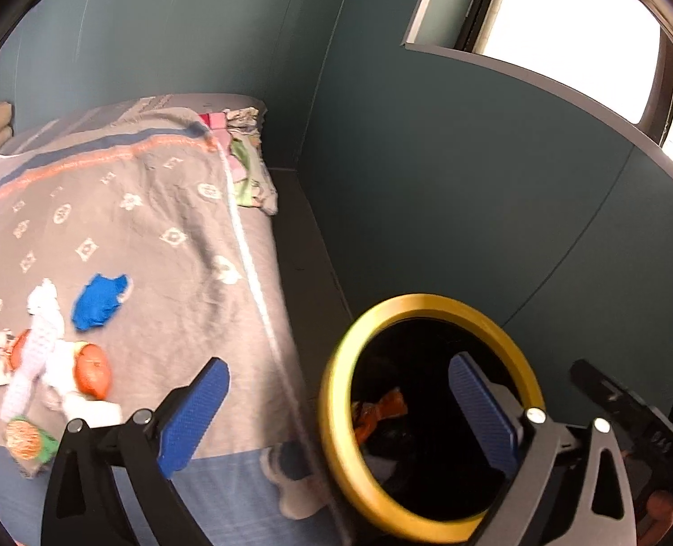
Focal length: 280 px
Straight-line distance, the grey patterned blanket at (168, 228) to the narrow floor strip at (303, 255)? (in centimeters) 76.0 centimeters
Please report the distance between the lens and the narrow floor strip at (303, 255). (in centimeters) 111.5 centimeters
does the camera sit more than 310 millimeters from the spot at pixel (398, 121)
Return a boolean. True
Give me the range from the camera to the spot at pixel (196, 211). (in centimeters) 38.0 centimeters
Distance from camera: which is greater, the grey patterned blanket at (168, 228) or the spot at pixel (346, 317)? The spot at pixel (346, 317)
